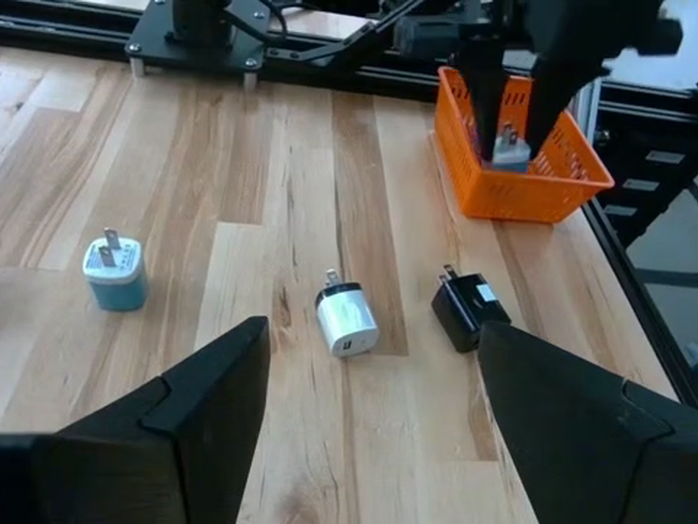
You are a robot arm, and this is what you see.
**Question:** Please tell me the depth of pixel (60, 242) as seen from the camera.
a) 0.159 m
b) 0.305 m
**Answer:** b) 0.305 m

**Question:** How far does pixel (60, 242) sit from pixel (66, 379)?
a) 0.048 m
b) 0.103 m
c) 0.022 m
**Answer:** b) 0.103 m

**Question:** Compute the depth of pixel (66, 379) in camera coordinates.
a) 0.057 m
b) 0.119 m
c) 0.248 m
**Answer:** c) 0.248 m

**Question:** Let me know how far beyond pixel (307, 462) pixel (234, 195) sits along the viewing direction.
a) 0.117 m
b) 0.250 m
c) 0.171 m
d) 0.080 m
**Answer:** a) 0.117 m

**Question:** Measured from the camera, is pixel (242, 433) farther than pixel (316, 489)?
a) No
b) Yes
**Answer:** a) No

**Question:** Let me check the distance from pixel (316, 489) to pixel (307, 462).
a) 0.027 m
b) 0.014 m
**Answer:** b) 0.014 m

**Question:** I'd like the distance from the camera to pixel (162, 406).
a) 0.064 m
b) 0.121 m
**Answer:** a) 0.064 m

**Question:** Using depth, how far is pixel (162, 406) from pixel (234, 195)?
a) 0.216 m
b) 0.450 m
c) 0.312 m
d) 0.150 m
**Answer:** c) 0.312 m

